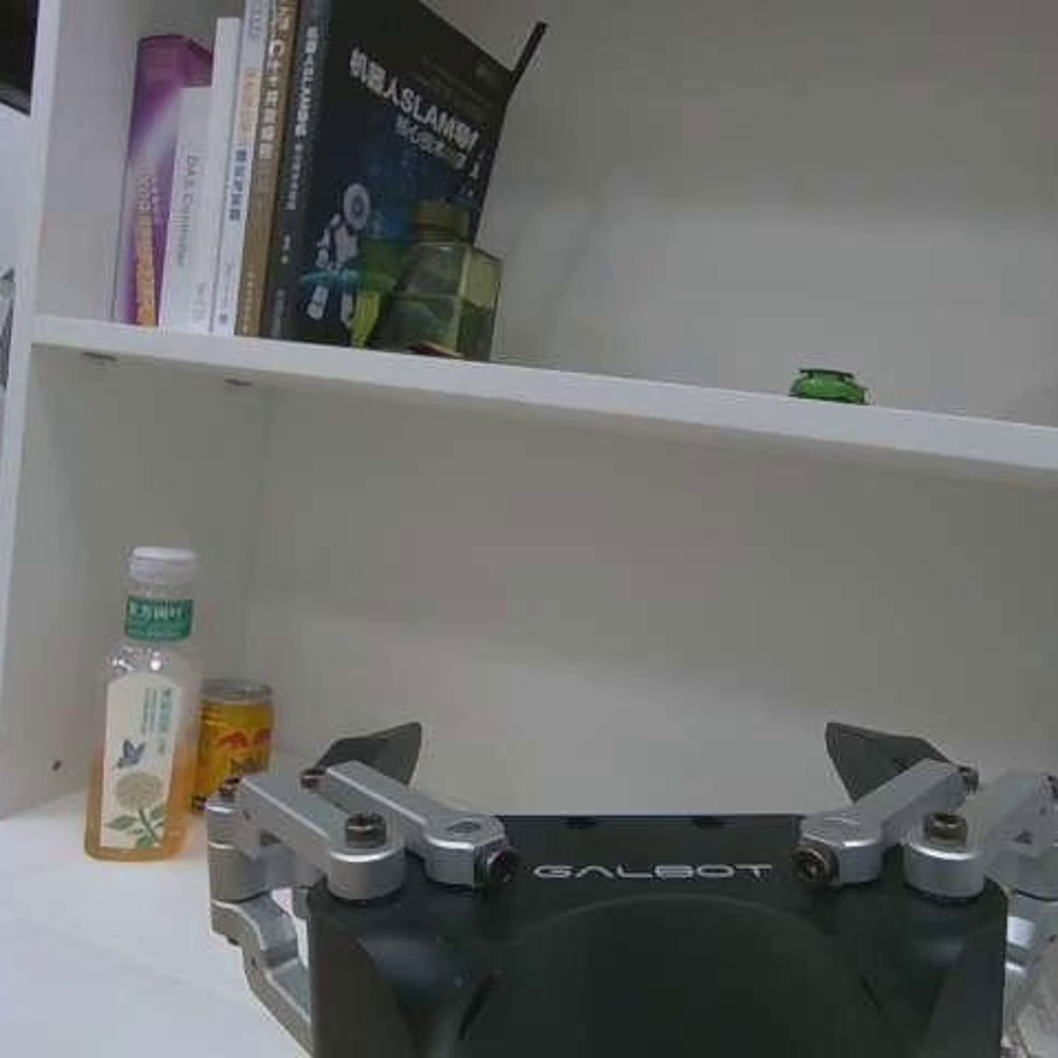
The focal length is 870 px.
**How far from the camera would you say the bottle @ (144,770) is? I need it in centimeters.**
Somewhere near 55.5 centimeters.

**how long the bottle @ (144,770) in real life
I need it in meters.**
Around 0.202 meters long.

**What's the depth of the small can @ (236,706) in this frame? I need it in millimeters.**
Around 634 millimeters.

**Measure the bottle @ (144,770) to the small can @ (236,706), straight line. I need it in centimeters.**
Estimated: 8.8 centimeters.

